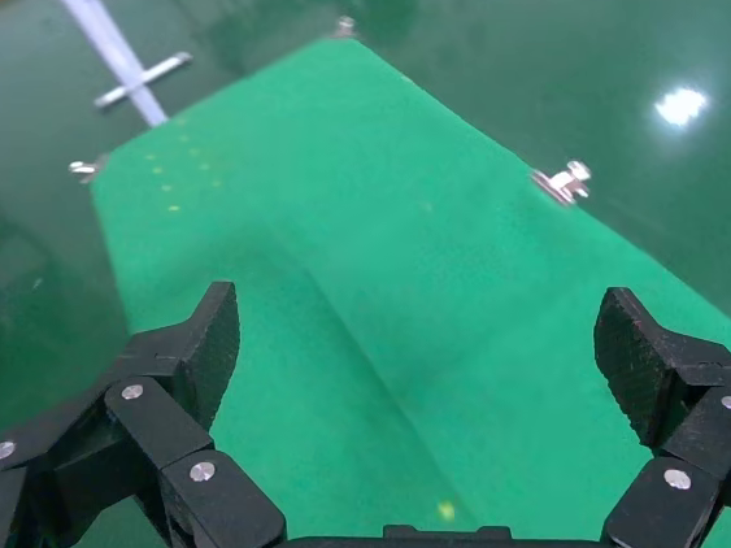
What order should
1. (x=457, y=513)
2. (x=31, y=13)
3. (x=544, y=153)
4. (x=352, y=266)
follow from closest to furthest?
(x=457, y=513), (x=352, y=266), (x=544, y=153), (x=31, y=13)

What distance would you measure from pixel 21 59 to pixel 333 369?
3.547 m

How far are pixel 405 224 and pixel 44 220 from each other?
6.475 feet

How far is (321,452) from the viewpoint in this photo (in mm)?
642

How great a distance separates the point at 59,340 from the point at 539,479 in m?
1.711

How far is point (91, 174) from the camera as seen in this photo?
116.4cm

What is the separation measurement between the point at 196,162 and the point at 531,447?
2.550 ft

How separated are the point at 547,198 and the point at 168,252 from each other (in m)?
0.596

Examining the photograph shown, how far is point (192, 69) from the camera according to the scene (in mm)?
2750

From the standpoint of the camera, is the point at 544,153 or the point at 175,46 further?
the point at 175,46

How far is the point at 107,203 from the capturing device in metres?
1.078

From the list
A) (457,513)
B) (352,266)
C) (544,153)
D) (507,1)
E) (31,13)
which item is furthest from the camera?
(31,13)

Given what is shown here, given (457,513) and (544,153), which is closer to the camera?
(457,513)

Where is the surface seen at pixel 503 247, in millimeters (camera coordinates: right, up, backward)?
(174, 33, -710)

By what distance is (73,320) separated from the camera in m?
1.853

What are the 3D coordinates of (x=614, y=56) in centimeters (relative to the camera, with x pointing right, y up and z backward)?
(81.8, 71.3, -181.4)

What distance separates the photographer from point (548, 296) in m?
0.649

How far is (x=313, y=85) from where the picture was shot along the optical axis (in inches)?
41.73

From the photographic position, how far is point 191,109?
116.6 centimetres

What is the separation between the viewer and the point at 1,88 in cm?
315.9

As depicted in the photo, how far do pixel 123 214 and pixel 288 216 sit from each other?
0.355 meters

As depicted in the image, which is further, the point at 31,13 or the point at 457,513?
the point at 31,13

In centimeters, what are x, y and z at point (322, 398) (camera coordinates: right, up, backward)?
(-5.0, -14.8, -67.9)
